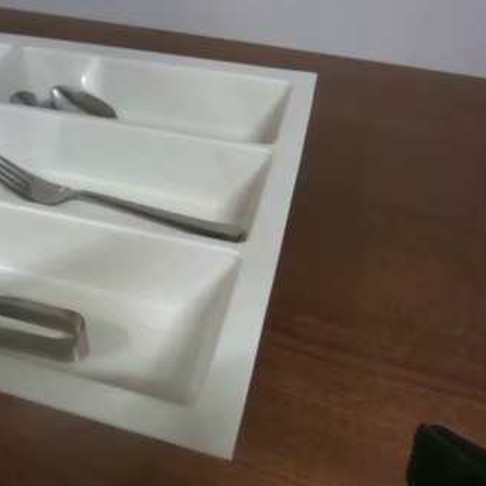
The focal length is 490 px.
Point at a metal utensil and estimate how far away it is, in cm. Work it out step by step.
Location: (74, 100)
Endpoints: (51, 96), (110, 105)
Apparent size = √((110 - 51)² + (105 - 96)²) = 60 px
Actual size ≈ 5.0 cm
Depth = focal length × actual size / apparent size = 490 × 5.0 / 60 = 40.8 cm
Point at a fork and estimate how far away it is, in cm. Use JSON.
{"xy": [33, 188], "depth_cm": 35.1}
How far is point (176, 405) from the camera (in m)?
0.19
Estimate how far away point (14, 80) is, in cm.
42.1
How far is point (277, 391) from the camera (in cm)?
24.9
